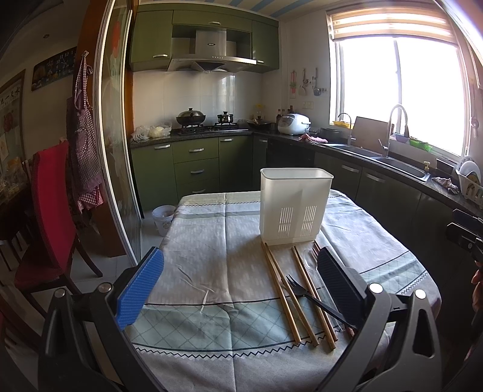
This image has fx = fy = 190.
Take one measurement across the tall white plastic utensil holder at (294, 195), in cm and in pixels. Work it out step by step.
True size ≈ 16.3 cm
Edge pixels: (295, 242), (296, 168)
Apparent size = √((296 - 295)² + (242 - 168)²) = 74 px
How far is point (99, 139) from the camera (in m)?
0.615
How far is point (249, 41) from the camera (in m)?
1.618
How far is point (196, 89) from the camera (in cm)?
194.5
